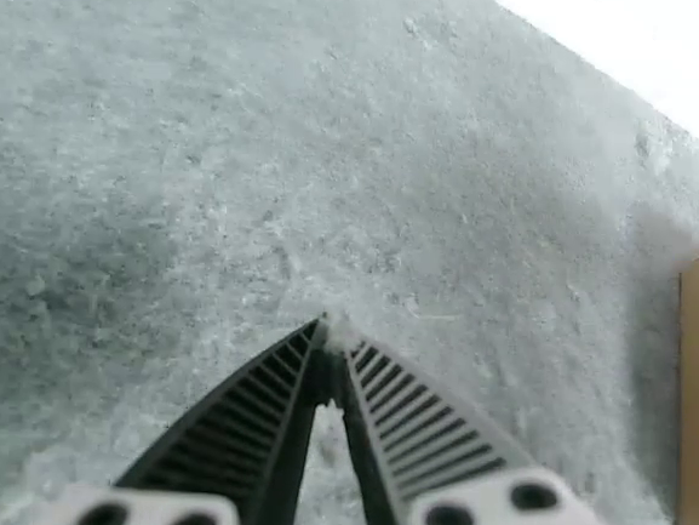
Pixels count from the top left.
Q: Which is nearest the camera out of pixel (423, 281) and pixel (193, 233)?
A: Pixel (193, 233) is closest.
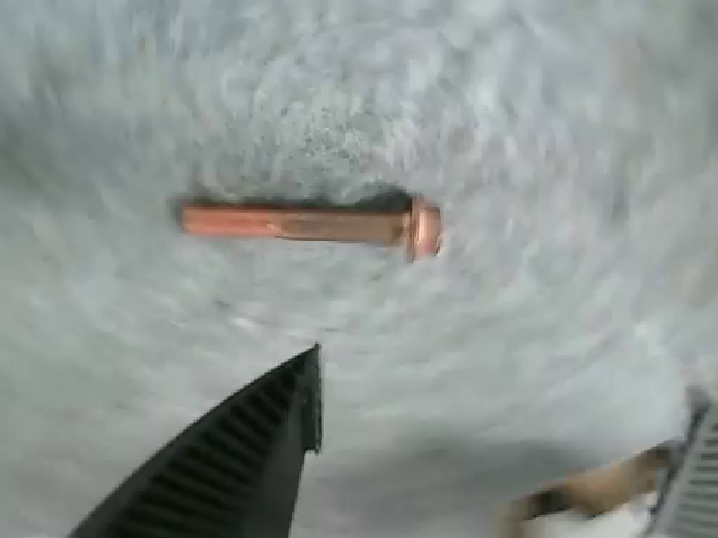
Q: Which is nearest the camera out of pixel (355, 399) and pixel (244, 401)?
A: Pixel (244, 401) is closest.
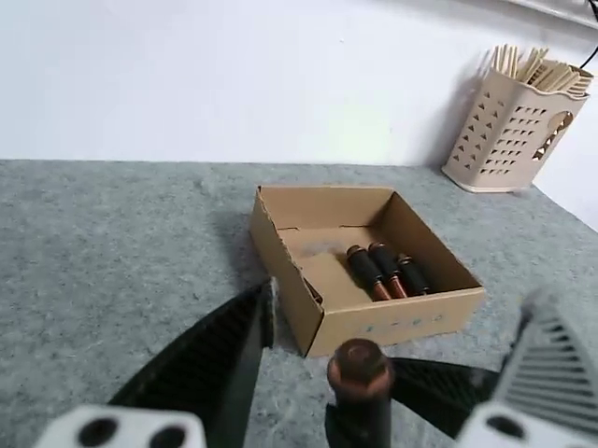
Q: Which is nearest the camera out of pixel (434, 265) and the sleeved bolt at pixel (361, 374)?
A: The sleeved bolt at pixel (361, 374) is closest.
